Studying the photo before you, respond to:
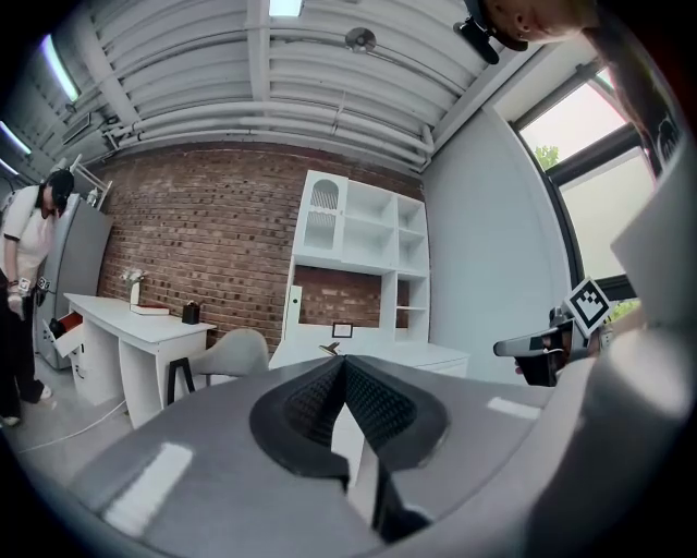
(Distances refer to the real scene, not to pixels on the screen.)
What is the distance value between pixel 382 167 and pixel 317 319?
1.823 m

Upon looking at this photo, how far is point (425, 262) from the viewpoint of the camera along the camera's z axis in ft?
4.074

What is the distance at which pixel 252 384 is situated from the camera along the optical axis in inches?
2.52

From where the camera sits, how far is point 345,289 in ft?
4.373

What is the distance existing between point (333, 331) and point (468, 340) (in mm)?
1107

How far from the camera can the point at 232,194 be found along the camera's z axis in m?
1.200

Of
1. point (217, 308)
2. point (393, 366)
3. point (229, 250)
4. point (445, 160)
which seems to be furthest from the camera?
point (445, 160)

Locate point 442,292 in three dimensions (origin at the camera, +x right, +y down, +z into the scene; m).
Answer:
(0.951, 0.164, 1.461)

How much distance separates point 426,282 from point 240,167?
6.469ft

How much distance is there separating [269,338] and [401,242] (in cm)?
134.7

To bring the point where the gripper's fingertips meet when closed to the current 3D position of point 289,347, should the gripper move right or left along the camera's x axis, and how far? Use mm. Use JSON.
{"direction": "left", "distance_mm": 288}

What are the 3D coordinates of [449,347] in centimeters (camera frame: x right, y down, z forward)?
(94.3, 64.8, 127.7)

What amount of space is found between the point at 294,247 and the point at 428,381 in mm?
974

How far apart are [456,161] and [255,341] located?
2.389 m

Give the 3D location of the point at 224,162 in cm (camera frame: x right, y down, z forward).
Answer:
(-118.6, -111.7, 121.6)

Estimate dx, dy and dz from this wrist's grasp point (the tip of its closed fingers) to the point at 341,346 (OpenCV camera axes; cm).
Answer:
(-3.0, 36.0, 81.0)

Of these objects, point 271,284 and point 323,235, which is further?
point 271,284

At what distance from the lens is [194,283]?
1.016 meters

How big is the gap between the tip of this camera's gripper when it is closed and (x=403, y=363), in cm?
70.0

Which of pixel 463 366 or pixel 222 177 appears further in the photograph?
pixel 222 177

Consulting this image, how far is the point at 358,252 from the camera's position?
133.7 cm

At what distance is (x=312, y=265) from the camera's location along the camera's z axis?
3.869 feet

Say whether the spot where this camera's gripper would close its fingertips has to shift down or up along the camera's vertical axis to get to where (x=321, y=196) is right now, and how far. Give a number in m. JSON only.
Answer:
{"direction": "up", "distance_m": 0.603}

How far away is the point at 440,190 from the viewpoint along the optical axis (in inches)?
62.22

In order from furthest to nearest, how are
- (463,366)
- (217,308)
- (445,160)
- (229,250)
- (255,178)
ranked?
(445,160) → (255,178) → (229,250) → (217,308) → (463,366)

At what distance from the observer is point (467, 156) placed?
1.216 meters

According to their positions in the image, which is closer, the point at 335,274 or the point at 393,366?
the point at 393,366
